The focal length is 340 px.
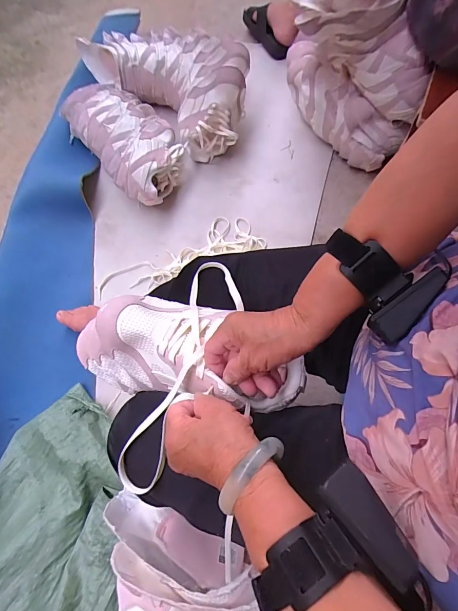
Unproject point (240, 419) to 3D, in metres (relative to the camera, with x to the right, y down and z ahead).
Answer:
(0.009, 0.093, 0.282)

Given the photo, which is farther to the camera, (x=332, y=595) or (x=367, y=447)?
(x=367, y=447)

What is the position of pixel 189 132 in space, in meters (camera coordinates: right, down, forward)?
(-0.094, -0.414, 0.821)

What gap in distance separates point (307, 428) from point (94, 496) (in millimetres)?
520

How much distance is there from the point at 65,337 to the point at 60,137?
1.674 feet

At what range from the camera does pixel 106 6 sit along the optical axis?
1.000 meters

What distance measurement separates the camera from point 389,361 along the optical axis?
0.948ft

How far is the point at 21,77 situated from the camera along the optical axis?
1.046 meters

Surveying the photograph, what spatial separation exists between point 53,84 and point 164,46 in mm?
385

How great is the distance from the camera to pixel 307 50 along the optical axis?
31.72 inches

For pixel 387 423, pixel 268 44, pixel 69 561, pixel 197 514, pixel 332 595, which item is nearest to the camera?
pixel 332 595

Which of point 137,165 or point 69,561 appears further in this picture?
point 137,165

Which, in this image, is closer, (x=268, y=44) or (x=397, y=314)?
(x=397, y=314)

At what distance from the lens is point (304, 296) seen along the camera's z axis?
0.300m

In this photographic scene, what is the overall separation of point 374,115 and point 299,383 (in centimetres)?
68.6

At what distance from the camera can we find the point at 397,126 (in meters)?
0.767

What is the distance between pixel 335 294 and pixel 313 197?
2.187 feet

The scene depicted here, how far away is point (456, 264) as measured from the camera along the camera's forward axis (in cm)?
30.7

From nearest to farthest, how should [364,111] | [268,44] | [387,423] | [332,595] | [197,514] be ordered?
1. [332,595]
2. [387,423]
3. [197,514]
4. [364,111]
5. [268,44]

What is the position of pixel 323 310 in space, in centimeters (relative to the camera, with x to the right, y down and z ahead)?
(8.0, 0.5, 29.0)

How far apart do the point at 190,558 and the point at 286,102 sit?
0.997 meters

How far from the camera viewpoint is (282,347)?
302mm

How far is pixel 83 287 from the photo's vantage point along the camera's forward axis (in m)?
0.828
